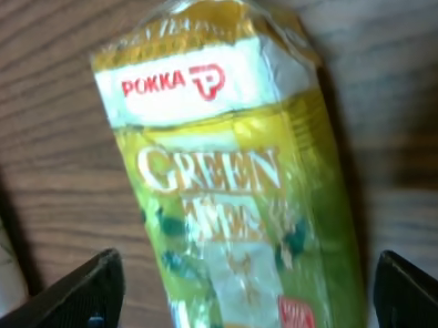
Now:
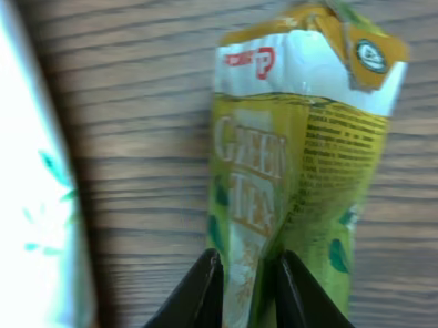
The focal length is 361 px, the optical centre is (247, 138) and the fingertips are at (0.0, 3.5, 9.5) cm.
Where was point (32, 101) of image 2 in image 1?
out of view
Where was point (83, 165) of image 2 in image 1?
[6, 195]
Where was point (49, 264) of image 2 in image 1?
out of view
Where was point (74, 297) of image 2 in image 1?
out of view
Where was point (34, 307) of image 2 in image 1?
out of view
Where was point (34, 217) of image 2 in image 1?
out of view
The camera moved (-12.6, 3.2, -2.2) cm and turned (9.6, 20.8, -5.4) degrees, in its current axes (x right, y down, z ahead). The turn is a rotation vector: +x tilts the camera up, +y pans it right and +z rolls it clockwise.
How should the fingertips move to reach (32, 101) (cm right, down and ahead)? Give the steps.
Match in image 1: out of view, so can't triangulate
Depth ≈ 12.1 cm
Right of the camera = (x - centre x) × depth / focal length = (32 - 247) × 12.1 / 361 = -7.2 cm
Down from the camera = (y - centre y) × depth / focal length = (101 - 138) × 12.1 / 361 = -1.2 cm
Offset = (right, down, depth) - fingertips = (-7.2, -1.2, 12.1) - (0.0, 3.5, 9.5) = (-7.2, -4.7, 2.6) cm
Would closing now pinch that exact spot? no
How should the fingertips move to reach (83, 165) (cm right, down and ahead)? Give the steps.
Match in image 1: (6, 195)
Lens distortion: small
With the camera's turn undone = (6, 195) rotated by (-9.6, -20.8, 5.4) degrees = (-293, 258)
Disparity in x = -293 - 83 = -376 px
Pixels from centre = -293 - 247 = -540 px
Depth = (focal length × move right - pixels from centre × move ahead) / disparity = (361 × (-12.6) - (-540) × (-2.2)) / (-376) = (-4548.6 - 1188) / (-376) = -5736.6 / (-376) = 15.3 cm
Right of the camera = (x - centre x) × depth / focal length = (83 - 247) × 15.3 / 361 = -7.0 cm
Down from the camera = (y - centre y) × depth / focal length = (165 - 138) × 15.3 / 361 = 1.1 cm
Offset = (right, down, depth) - fingertips = (-7.0, 1.1, 15.3) - (0.0, 3.5, 9.5) = (-7.0, -2.4, 5.8) cm
Would closing now pinch that exact spot? no
